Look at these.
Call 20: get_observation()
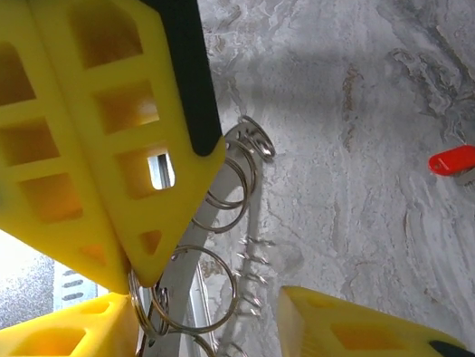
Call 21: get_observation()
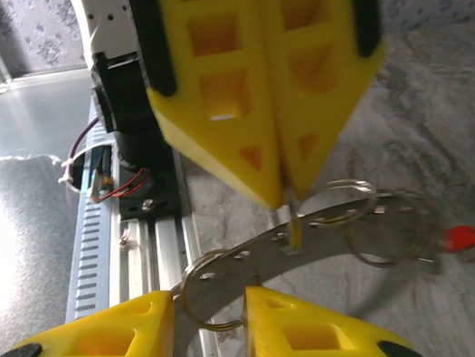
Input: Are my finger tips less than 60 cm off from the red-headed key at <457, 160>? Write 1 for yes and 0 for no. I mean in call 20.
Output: 1
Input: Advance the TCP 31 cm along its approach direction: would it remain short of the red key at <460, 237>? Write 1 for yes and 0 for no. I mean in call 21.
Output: 0
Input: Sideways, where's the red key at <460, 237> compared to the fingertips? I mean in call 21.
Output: 24.8 cm right.
